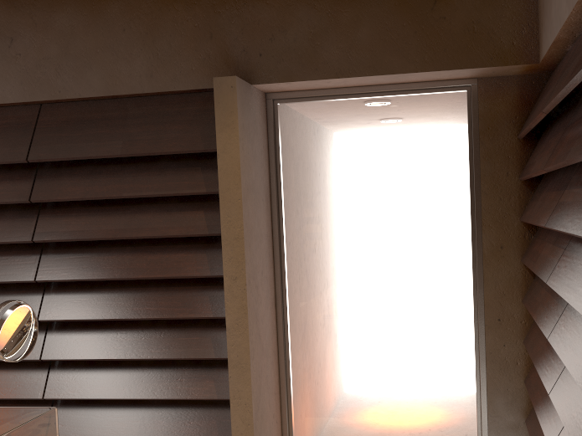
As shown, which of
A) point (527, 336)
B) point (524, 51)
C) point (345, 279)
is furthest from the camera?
point (345, 279)

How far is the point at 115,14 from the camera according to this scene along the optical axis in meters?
3.54

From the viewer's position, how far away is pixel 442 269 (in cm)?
351

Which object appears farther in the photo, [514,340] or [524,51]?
[514,340]

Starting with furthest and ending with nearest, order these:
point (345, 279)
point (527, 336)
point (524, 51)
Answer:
point (345, 279), point (527, 336), point (524, 51)

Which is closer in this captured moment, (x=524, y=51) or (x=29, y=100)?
(x=524, y=51)

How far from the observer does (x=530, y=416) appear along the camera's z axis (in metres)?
3.35

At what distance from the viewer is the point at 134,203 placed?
355cm

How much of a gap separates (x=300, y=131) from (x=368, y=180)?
0.41m

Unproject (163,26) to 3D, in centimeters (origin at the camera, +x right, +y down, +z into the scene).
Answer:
(-58, -88, 349)

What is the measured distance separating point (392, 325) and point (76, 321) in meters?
1.53

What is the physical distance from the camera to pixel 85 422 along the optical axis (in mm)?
3572

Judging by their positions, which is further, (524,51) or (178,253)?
(178,253)

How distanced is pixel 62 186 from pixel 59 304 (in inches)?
22.2

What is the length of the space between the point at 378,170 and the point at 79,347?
1.66 meters

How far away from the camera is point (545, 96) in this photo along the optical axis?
2741 mm

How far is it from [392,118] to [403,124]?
59 millimetres

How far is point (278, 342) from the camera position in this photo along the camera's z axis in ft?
12.0

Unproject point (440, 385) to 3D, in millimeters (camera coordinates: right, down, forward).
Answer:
(719, 808, 3520)

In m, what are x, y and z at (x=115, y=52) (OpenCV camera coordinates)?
(-0.82, -0.77, 3.54)

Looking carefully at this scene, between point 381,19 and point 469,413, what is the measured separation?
188 centimetres

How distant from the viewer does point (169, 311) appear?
344 cm

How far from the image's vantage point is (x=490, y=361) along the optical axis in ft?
11.3
